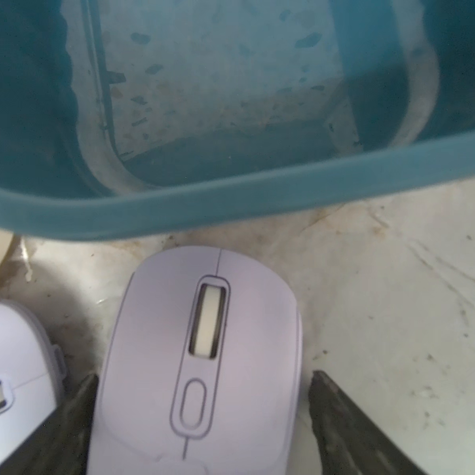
Query: The dark teal oblong plastic bin @ (87, 119) - right of the hand or not?
A. Yes B. No
Result: B. No
Query: What's the approach-axis offset to the dark teal oblong plastic bin @ (87, 119) from the fingertips?
A. 10 cm B. 21 cm C. 5 cm D. 42 cm
Result: C. 5 cm
Query: Tell me whether the dark teal oblong plastic bin @ (87, 119) is above or below the gripper axis in the wrist view, and how far.
A. 8 cm down B. 8 cm up
Result: B. 8 cm up
